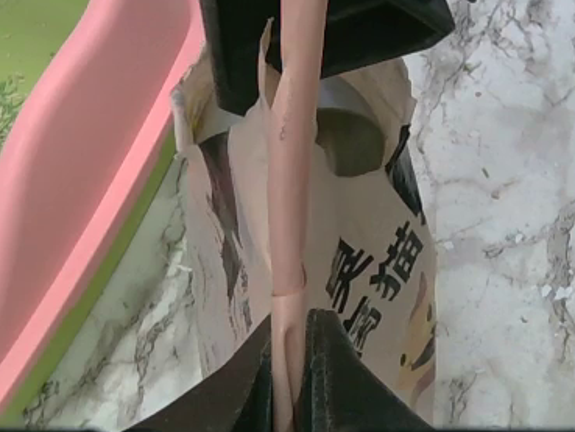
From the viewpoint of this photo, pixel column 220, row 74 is 18 centimetres away.
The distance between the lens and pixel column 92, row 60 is 32 centimetres.
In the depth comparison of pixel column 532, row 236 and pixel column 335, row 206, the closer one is pixel column 335, row 206.
